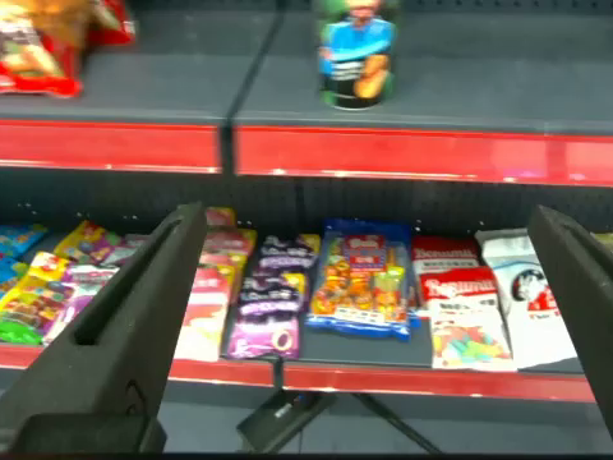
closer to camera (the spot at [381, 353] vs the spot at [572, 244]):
the spot at [572, 244]
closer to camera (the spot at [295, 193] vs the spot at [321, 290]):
the spot at [321, 290]
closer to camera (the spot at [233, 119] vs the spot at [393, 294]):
the spot at [233, 119]
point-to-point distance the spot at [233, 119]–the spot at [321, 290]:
39 cm
